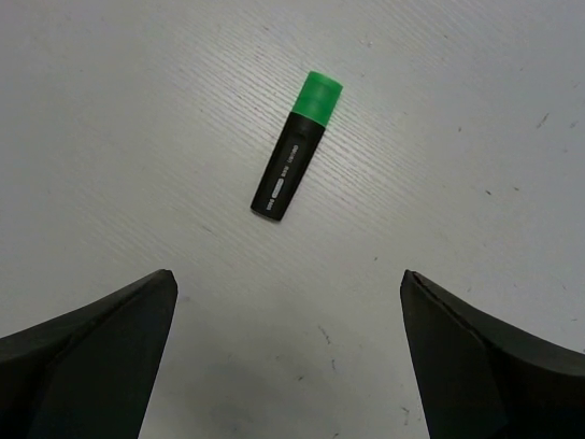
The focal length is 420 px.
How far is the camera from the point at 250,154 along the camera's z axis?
304 mm

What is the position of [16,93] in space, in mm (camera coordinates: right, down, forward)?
(-192, -88, 299)

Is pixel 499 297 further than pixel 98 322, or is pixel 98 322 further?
pixel 499 297

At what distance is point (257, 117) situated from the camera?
305 millimetres

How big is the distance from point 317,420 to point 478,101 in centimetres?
26.4

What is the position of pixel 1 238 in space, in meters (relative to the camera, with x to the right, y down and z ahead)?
(-0.204, 0.013, 0.298)

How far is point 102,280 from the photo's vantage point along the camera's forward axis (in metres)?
0.300

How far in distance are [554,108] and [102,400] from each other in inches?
13.66

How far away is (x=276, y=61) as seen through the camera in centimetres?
30.5

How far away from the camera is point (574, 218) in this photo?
312mm

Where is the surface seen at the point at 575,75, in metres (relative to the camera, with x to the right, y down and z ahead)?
(0.215, -0.109, 0.313)

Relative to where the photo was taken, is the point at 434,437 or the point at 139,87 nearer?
the point at 434,437

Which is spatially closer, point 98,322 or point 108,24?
point 98,322

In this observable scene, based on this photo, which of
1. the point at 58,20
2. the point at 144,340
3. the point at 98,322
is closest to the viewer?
the point at 98,322

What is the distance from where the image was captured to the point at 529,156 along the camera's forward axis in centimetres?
31.1

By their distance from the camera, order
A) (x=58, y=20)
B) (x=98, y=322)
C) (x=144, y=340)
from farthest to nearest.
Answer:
(x=58, y=20), (x=144, y=340), (x=98, y=322)

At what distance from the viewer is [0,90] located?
29.9 centimetres

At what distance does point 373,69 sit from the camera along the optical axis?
30.7 centimetres

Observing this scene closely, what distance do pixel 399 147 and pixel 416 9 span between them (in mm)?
102

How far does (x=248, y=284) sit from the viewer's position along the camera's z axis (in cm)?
30.4

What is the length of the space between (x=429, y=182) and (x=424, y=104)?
57 mm

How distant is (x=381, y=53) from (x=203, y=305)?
22.3 cm

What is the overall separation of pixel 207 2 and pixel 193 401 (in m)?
0.286
